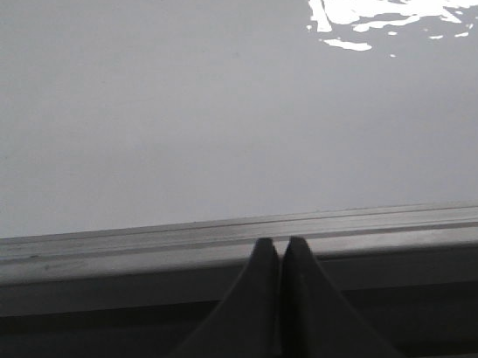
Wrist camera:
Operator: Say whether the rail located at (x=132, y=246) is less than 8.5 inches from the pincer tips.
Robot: Yes.
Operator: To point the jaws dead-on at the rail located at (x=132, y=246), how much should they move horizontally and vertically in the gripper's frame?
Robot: Left: 2.4 inches, down: 1.3 inches.
